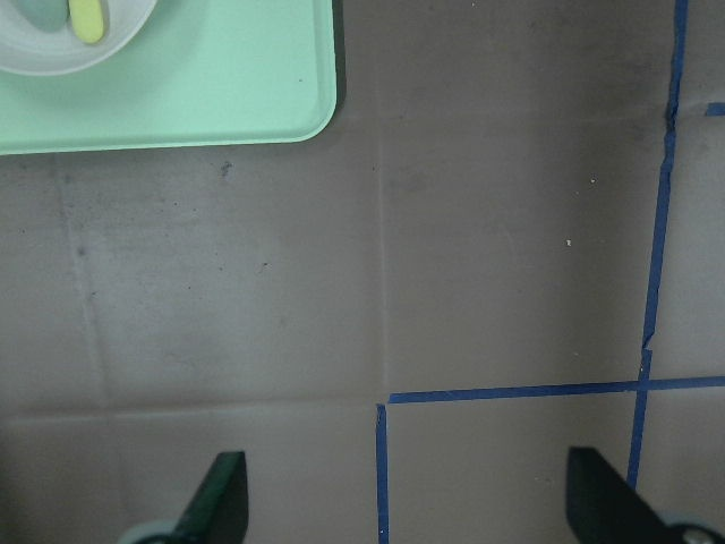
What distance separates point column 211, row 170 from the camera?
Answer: About 0.413 m
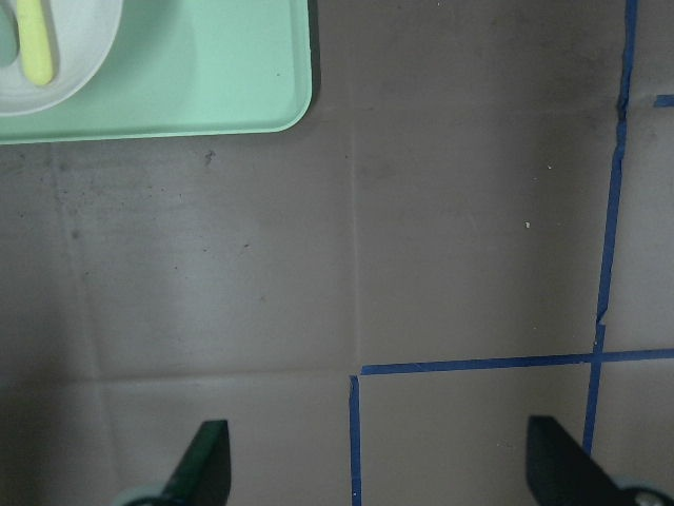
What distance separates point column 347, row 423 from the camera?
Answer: About 0.485 m
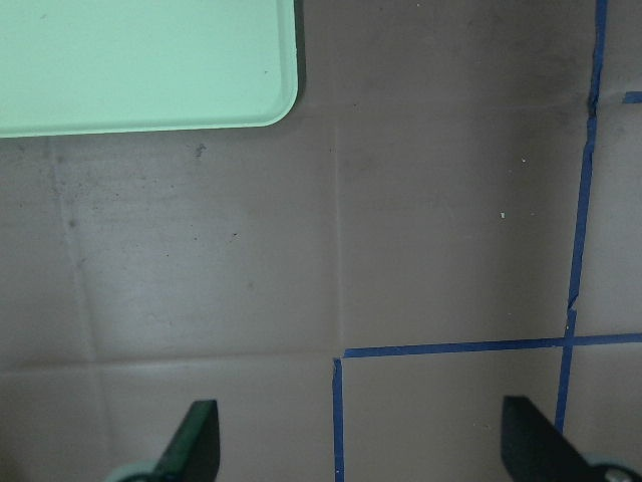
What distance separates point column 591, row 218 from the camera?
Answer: About 0.443 m
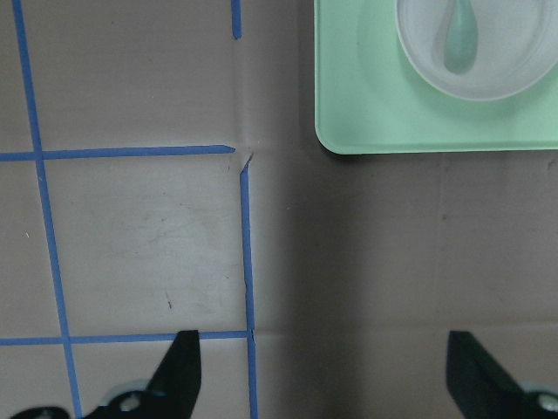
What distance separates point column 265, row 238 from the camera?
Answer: About 0.499 m
